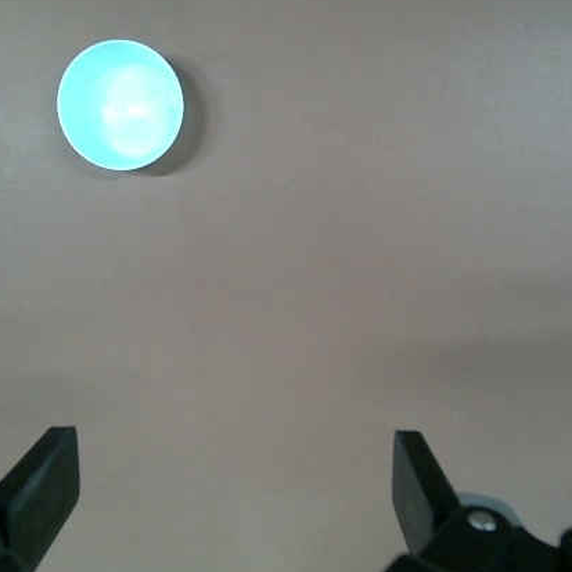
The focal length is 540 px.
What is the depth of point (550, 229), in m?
0.54
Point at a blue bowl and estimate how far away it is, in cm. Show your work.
Pixel: (121, 96)
Opposite edges: (120, 40), (120, 169)
Span in the image = 169 - 40 = 129 px
Actual span ~ 12.0 cm
Depth = focal length * actual span / span in the image = 540 * 12.0 / 129 = 50.2 cm
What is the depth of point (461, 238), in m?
0.55
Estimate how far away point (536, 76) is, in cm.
52.6
